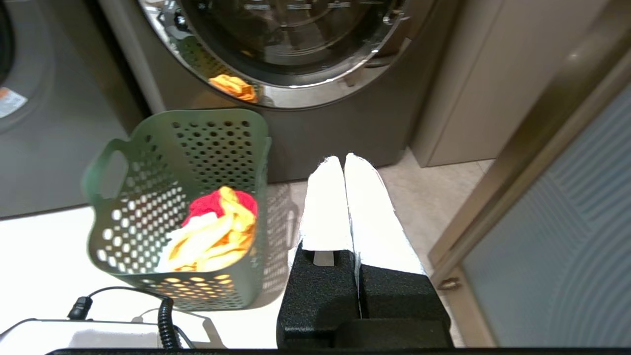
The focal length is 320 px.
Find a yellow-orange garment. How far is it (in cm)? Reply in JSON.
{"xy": [227, 83], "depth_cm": 66.6}
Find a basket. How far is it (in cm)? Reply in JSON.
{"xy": [193, 151], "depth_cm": 79.3}
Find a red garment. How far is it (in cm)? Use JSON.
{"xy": [204, 205], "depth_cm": 80.6}
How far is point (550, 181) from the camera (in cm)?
45.4
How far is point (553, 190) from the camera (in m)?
0.453
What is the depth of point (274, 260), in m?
0.838
